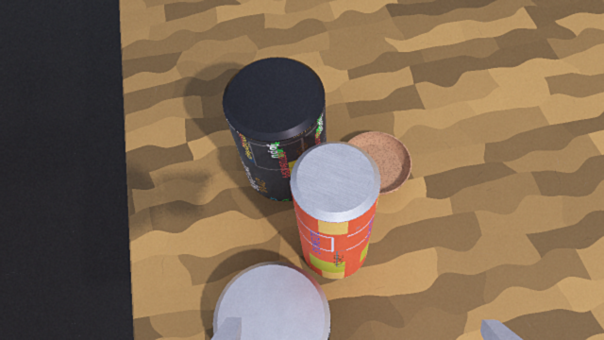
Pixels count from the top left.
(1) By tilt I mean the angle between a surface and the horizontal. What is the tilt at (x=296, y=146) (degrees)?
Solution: 90°
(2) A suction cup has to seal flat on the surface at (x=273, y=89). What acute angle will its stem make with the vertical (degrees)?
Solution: 0°
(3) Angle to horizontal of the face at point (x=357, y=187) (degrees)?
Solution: 0°
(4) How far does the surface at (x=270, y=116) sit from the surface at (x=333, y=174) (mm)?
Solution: 75 millimeters
